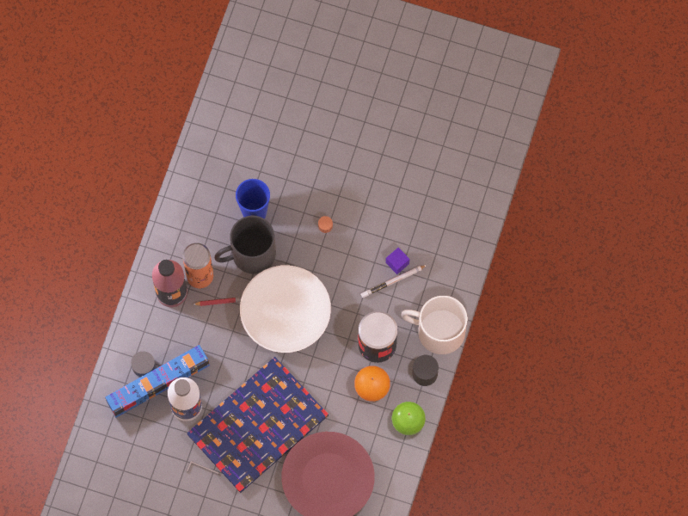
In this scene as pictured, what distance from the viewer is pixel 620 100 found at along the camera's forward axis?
6018mm

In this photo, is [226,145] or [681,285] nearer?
[226,145]

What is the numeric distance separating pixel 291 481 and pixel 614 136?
1311mm

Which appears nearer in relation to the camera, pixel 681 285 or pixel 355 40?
pixel 355 40

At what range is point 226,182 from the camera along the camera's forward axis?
532.1cm

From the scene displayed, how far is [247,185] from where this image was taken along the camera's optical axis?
522.3 centimetres

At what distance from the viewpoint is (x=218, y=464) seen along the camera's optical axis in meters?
5.137

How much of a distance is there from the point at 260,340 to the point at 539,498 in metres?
0.872

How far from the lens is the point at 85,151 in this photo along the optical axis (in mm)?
5983

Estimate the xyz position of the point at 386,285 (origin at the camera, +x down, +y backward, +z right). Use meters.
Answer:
(0.053, -5.248, 0.083)

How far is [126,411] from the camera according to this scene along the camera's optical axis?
5179 millimetres

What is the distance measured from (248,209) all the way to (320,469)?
54.0 cm

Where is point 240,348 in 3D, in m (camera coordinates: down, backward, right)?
(0.175, -5.219, -0.200)

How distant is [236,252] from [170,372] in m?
0.262

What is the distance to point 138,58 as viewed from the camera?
6049mm

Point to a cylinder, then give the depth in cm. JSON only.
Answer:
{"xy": [143, 363], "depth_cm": 518.3}

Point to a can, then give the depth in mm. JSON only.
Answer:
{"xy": [198, 265], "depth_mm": 5130}

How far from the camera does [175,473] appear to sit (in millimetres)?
5146
